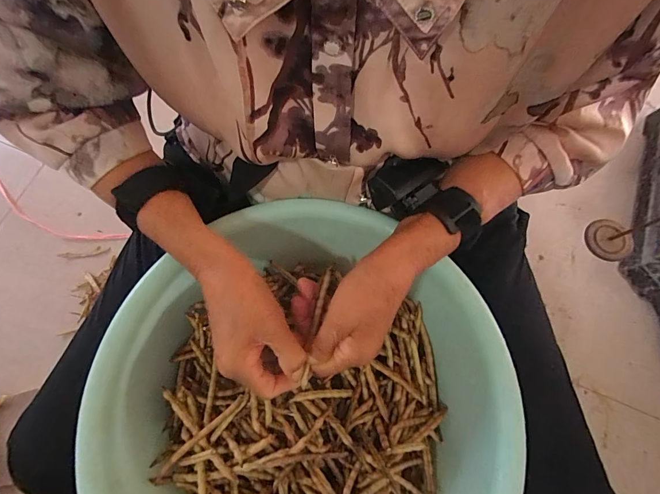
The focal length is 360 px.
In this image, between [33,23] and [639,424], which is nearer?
[33,23]

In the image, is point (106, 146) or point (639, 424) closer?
point (106, 146)

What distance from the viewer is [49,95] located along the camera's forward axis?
252mm

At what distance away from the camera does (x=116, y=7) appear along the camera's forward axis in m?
0.211

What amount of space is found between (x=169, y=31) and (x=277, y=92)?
0.246 feet

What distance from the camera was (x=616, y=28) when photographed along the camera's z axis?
8.11 inches

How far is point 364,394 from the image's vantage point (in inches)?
13.66

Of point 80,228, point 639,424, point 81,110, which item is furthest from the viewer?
point 80,228

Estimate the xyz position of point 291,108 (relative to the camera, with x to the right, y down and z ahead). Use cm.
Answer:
(-2.8, -9.9, 25.4)

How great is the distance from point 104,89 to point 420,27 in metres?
0.229

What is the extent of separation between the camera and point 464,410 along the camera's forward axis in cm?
32.0

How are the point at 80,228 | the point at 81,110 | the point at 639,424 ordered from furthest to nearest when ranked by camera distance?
1. the point at 80,228
2. the point at 639,424
3. the point at 81,110

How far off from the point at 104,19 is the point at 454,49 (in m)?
0.216

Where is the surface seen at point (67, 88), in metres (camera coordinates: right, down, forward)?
(-0.195, -0.118, 0.255)

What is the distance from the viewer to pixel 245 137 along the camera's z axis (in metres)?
0.249

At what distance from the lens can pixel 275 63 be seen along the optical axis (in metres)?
0.228

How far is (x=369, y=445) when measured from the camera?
313 mm

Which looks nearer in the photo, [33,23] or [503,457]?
[33,23]

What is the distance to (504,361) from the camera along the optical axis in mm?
296

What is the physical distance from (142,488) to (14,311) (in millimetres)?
716

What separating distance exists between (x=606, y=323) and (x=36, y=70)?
0.988 m

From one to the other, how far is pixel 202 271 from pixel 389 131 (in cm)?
17.5

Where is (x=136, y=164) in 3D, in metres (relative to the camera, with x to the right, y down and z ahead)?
(-0.158, -0.067, 0.282)
